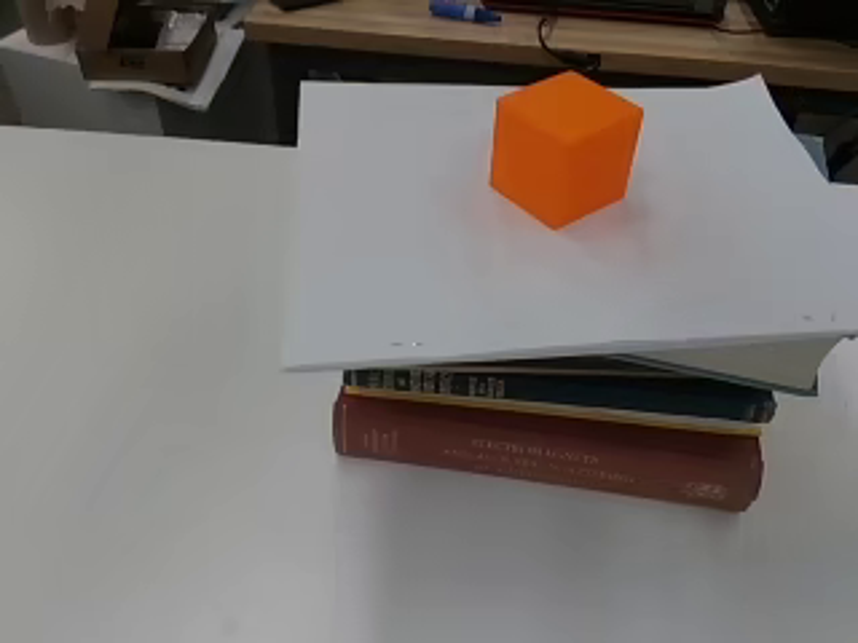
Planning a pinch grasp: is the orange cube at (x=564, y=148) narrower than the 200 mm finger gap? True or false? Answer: True.
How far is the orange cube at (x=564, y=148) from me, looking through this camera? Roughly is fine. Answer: ~368 mm.
